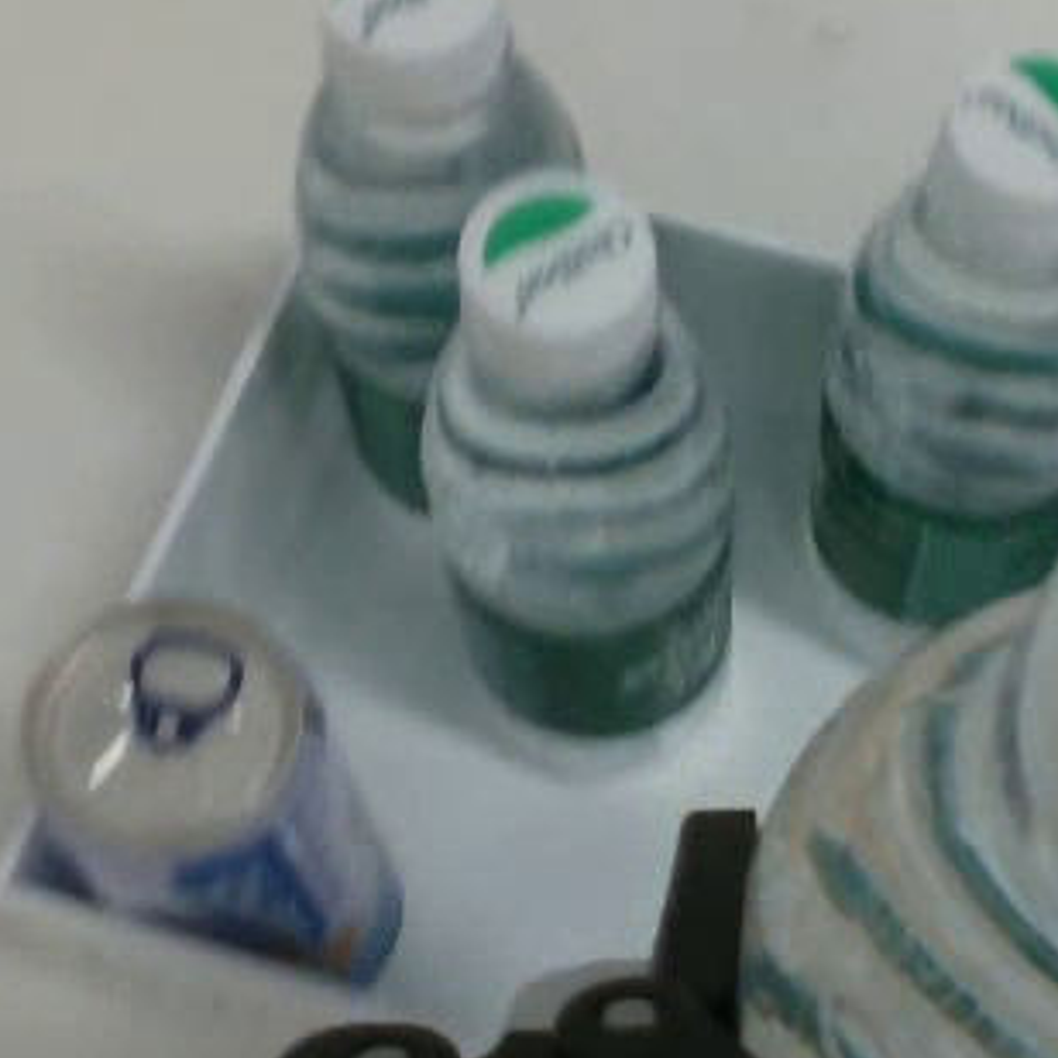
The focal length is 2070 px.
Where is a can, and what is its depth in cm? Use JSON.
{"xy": [194, 791], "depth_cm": 35.6}
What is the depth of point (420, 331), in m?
0.411
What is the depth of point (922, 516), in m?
0.426
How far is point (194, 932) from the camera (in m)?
0.395
